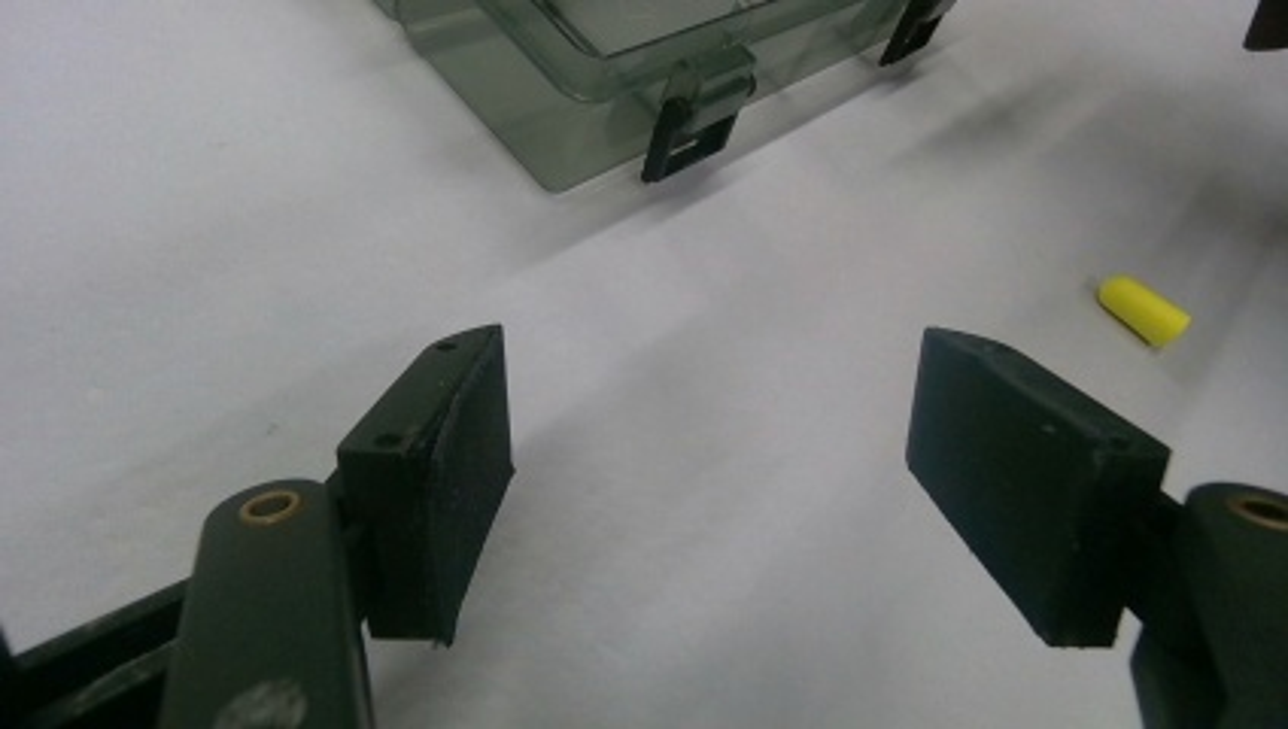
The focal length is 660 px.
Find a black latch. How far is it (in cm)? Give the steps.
Pixel: (709, 92)
Opposite edges: (663, 176), (730, 50)
Apparent size = √((730 - 663)² + (176 - 50)²) = 143 px
True size ≈ 3.3 cm
Depth = focal length · true size / apparent size = 660 · 3.3 / 143 = 15.2 cm
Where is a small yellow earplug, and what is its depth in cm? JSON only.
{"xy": [1134, 302], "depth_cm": 20.2}
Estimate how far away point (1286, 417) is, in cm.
21.5
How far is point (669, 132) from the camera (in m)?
0.153
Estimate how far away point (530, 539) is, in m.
0.122
